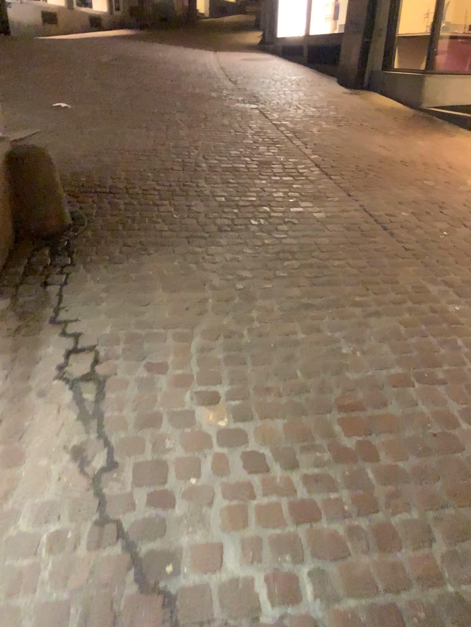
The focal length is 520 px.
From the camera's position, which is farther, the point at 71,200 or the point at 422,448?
the point at 71,200

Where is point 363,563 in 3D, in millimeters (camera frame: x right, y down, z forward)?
(334, 667, 1349)

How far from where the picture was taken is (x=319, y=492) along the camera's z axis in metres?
1.53

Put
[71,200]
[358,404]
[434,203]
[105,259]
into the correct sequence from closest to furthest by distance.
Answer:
1. [358,404]
2. [105,259]
3. [71,200]
4. [434,203]

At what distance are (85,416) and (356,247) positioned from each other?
6.47ft

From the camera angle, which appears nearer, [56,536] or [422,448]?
[56,536]

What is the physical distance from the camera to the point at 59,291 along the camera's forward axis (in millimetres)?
2443

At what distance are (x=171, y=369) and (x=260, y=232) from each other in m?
1.45

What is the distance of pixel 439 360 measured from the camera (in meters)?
2.14

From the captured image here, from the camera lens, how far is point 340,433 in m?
1.75

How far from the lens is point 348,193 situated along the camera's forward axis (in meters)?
3.96

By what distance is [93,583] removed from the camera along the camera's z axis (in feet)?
4.14

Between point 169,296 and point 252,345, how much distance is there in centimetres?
54

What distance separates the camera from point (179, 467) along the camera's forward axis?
159 centimetres

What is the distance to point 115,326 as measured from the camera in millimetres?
2223

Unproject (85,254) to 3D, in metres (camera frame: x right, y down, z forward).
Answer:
(-0.80, -0.28, 2.79)

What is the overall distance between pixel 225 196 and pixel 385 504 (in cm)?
264

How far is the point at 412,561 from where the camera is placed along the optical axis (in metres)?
1.36

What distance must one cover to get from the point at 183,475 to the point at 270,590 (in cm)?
42

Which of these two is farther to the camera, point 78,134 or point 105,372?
point 78,134

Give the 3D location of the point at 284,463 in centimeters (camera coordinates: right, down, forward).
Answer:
(16, 49, 163)

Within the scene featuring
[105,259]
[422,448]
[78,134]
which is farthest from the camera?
[78,134]

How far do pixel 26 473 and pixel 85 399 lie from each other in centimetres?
35
